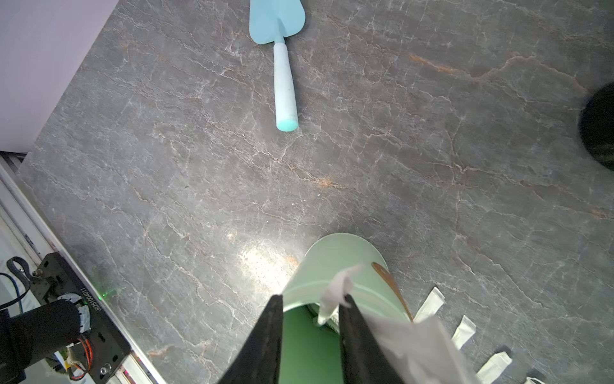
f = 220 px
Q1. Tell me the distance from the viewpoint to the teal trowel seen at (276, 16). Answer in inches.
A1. 10.5 inches

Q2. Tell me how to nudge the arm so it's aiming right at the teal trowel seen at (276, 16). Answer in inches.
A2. Left: 1.7 inches and up: 5.7 inches

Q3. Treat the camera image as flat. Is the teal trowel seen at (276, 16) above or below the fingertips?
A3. Above

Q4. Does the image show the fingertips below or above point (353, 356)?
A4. Above

